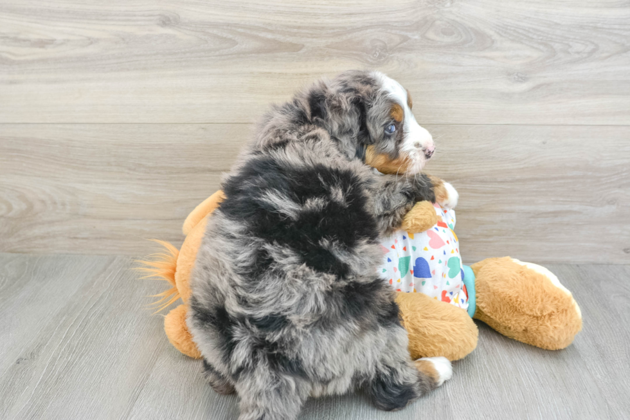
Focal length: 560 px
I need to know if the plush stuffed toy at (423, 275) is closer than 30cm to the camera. No.
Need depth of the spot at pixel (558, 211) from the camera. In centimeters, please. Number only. 66.6
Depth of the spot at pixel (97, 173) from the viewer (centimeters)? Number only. 68.9
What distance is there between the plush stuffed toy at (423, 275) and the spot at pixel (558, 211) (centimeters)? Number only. 25.1
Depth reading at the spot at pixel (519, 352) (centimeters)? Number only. 55.0
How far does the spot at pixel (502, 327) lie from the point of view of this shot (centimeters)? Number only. 56.0
